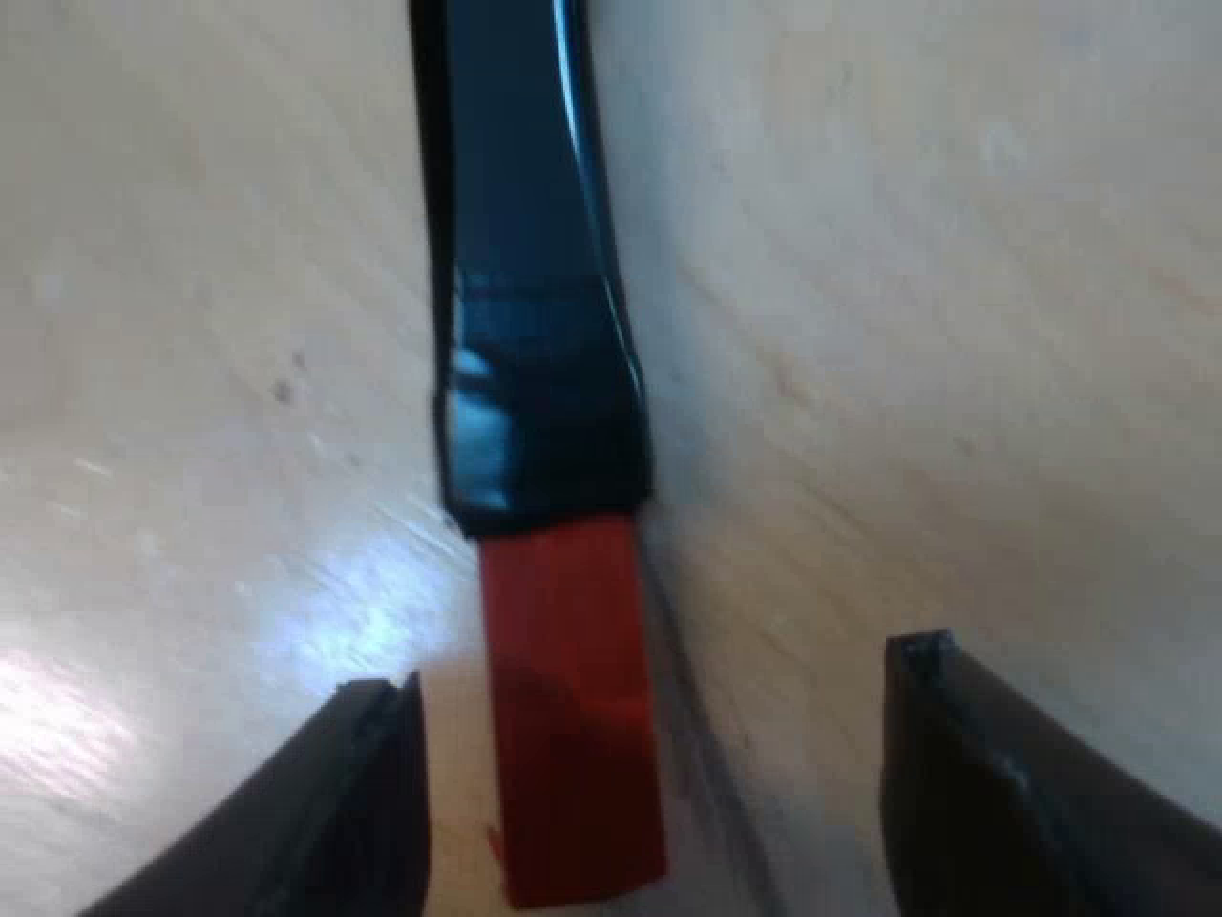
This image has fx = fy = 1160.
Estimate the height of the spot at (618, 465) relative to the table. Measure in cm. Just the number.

2.6

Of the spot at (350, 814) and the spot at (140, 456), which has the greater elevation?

spot at (350, 814)

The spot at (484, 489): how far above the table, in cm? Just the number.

2.7

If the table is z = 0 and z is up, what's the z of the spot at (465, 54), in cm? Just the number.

3.2

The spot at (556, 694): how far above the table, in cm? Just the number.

1.7

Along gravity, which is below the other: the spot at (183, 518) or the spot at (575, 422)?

spot at (183, 518)

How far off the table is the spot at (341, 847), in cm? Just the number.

6.4

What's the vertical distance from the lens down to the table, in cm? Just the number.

16.2

